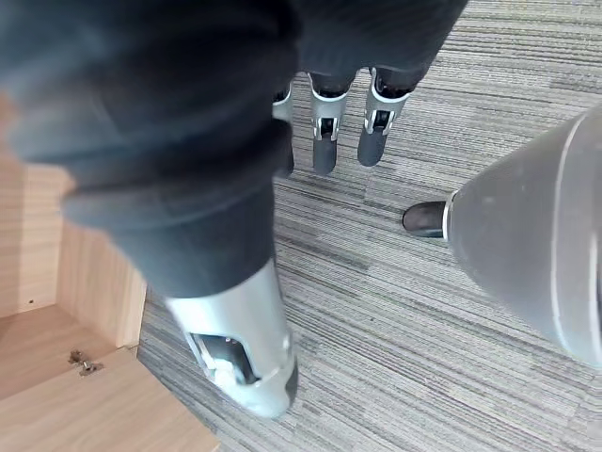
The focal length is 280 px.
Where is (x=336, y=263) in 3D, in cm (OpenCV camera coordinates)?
(9.8, 5.8, 62.4)

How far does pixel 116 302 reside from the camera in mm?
864

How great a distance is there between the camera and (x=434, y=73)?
0.514 metres

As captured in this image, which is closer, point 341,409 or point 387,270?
point 387,270

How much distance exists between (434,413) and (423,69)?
2.170 ft

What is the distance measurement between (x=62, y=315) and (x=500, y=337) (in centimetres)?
115.9

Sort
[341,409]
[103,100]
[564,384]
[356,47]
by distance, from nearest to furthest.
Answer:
[103,100] → [356,47] → [564,384] → [341,409]

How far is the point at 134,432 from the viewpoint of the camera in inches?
26.64

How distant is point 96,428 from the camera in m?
0.653

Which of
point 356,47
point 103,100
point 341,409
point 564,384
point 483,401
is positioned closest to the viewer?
point 103,100

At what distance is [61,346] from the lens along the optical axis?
0.802 metres

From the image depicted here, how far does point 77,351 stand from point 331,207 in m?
0.808

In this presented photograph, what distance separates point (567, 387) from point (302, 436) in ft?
1.789

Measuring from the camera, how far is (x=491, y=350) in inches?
20.14

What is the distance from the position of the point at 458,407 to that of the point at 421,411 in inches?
2.73

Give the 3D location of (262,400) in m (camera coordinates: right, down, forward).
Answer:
(-0.006, 0.037, 0.065)

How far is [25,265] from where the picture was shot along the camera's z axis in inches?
34.38

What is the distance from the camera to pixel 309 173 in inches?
24.79

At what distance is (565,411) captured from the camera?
0.468m

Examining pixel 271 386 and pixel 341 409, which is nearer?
pixel 271 386

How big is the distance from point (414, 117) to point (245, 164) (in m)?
0.581

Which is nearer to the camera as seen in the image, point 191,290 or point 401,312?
point 191,290

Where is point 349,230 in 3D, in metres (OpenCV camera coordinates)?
(0.123, -0.013, 0.604)
